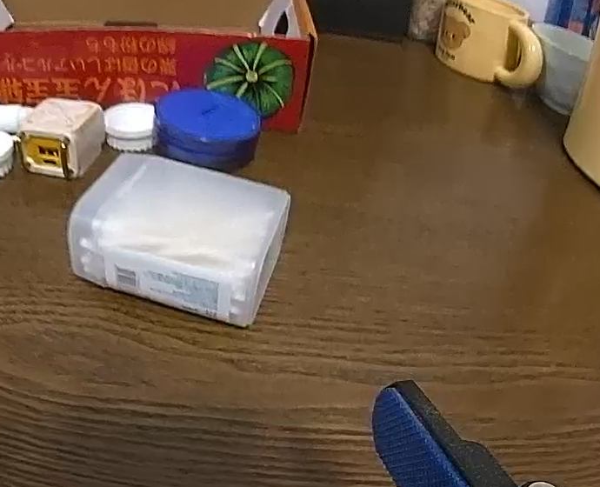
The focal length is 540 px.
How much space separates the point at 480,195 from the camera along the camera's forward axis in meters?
0.34

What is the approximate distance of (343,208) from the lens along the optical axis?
1.008ft

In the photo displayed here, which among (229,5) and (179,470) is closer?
(179,470)

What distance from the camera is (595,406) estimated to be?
0.22 m

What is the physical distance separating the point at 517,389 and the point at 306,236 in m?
0.13

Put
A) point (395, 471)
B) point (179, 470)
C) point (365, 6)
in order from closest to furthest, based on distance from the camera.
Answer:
point (395, 471)
point (179, 470)
point (365, 6)

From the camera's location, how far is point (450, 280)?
273 mm

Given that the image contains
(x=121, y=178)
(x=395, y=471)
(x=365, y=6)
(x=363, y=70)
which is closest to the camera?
(x=395, y=471)

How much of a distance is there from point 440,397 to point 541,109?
1.263ft

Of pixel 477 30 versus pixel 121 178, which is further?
pixel 477 30

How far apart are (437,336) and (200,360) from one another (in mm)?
109

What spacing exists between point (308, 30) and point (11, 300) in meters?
0.24

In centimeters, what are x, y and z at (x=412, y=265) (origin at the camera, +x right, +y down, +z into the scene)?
(6.0, 1.2, 27.7)

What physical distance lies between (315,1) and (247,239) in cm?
42.7

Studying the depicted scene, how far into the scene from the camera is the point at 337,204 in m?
0.31

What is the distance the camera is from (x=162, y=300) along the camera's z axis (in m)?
0.22

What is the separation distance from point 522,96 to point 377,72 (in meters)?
0.16

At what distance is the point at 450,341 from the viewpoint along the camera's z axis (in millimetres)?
240

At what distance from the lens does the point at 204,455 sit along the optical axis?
17.8 centimetres

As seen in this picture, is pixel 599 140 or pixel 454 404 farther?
pixel 599 140

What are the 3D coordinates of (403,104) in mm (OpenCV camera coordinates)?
(90, -113, 435)

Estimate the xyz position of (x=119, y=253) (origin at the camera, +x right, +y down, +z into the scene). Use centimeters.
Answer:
(-7.3, 0.4, 20.8)

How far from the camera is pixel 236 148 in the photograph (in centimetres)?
30.2
